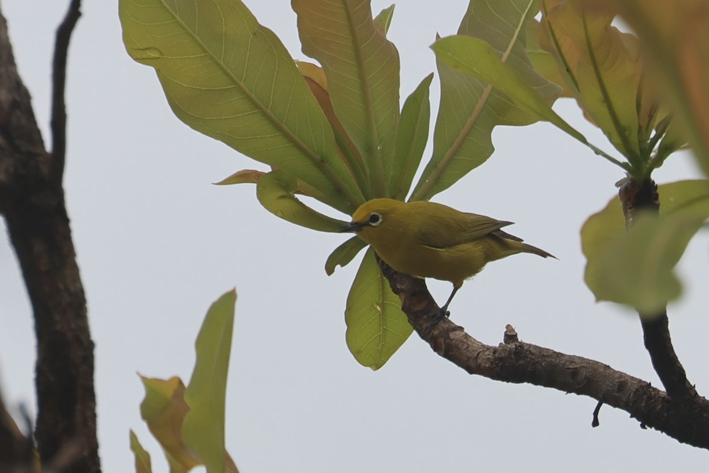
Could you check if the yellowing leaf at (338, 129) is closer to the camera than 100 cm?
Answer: Yes.
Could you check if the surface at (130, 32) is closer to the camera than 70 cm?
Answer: Yes.
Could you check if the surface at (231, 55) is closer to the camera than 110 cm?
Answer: Yes.
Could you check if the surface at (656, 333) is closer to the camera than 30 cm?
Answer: No.
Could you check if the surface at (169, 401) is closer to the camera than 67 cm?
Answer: Yes.
